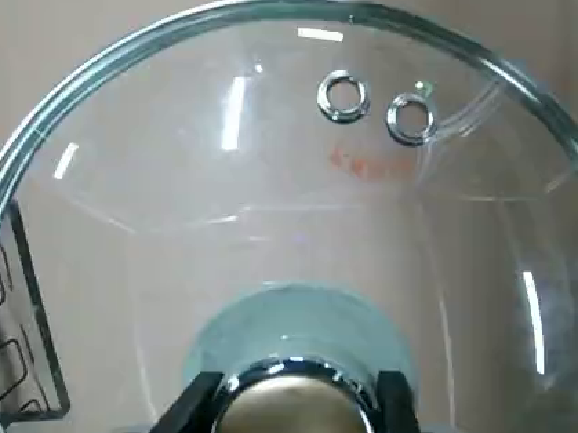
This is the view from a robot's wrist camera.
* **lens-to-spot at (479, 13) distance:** 43.6 cm
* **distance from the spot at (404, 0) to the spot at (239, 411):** 39.8 cm
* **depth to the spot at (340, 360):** 13.6 cm
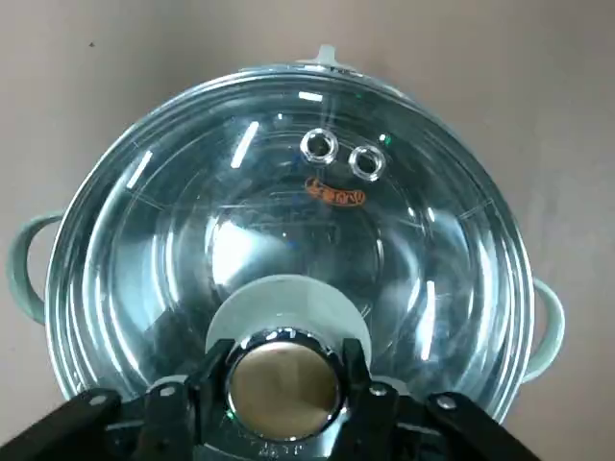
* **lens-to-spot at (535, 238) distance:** 32.3 cm
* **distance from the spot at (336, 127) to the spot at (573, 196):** 24.0 cm
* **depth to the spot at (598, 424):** 35.5 cm
